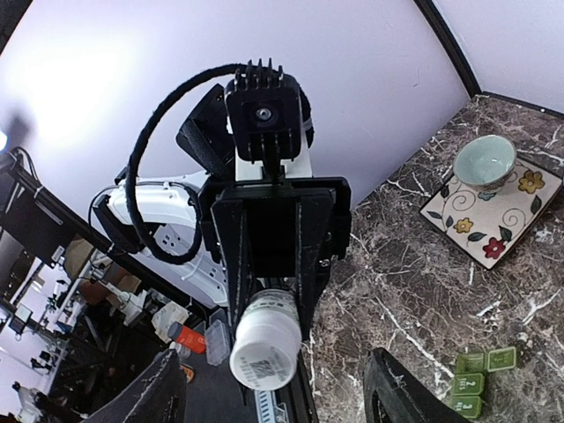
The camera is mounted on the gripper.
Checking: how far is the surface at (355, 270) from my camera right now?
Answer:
Maybe 59.2 cm.
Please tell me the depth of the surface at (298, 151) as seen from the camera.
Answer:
It's roughly 15.9 cm from the lens.
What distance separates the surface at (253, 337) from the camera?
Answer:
Depth: 10.9 cm.
